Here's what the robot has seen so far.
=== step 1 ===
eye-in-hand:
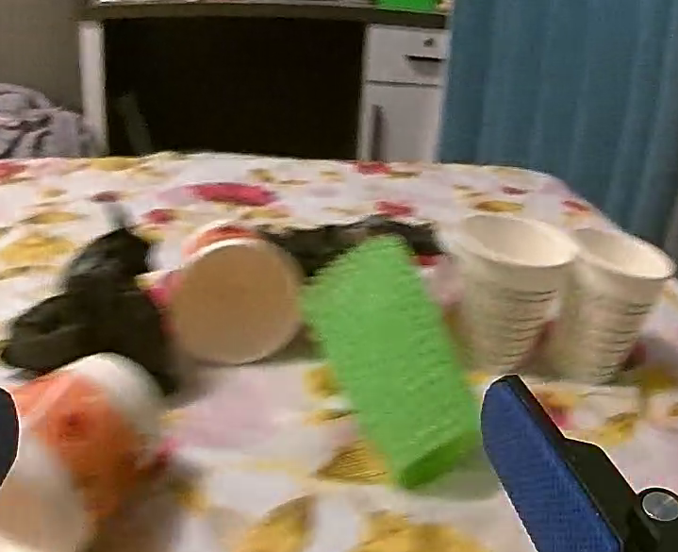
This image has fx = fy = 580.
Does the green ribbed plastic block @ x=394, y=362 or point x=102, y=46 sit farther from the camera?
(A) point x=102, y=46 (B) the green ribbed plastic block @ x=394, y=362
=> A
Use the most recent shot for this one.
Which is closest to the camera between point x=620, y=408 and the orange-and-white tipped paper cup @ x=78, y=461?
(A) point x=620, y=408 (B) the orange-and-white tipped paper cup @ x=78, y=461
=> B
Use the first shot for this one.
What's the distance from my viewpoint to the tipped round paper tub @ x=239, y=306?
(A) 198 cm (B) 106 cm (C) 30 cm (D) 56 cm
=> C
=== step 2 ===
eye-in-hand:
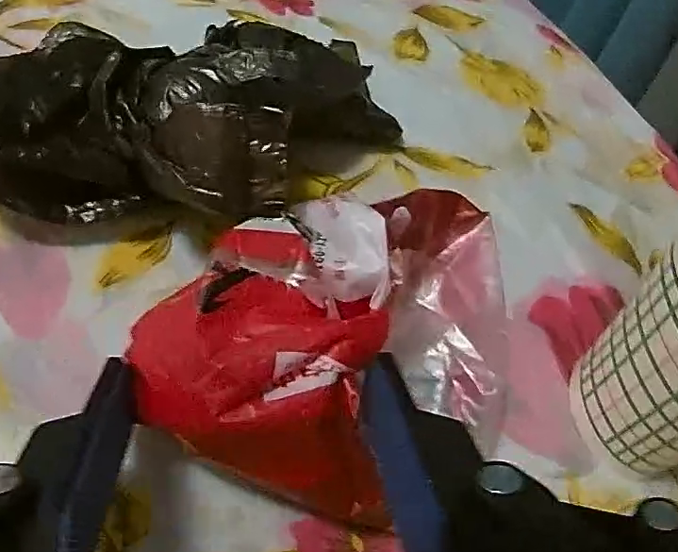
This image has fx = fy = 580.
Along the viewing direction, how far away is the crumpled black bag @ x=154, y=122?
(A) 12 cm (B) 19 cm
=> A
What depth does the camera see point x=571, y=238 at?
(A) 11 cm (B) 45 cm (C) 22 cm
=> C
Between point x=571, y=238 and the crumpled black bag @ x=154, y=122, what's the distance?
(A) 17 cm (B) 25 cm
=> A
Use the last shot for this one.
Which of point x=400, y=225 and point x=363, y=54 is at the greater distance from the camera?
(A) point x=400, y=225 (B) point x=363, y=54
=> B
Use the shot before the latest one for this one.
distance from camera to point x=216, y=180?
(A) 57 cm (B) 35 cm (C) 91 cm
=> A
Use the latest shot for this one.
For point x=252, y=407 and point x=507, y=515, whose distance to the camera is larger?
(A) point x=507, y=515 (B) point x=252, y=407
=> B
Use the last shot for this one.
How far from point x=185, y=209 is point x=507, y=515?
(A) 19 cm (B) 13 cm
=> B
